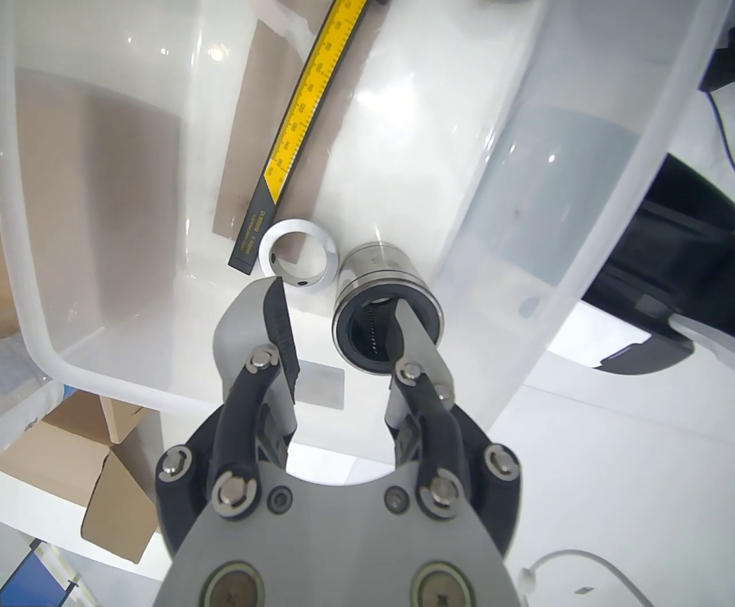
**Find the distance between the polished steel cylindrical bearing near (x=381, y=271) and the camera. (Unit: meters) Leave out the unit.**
0.128

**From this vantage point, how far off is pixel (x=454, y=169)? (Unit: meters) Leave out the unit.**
0.157

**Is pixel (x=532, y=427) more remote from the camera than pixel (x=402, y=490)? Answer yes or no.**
yes

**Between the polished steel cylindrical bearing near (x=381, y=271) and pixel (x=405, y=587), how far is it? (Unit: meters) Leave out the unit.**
0.106

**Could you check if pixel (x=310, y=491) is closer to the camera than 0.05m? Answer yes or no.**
no

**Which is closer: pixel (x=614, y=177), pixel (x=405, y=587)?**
pixel (x=405, y=587)

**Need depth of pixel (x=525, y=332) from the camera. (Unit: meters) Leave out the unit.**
0.100

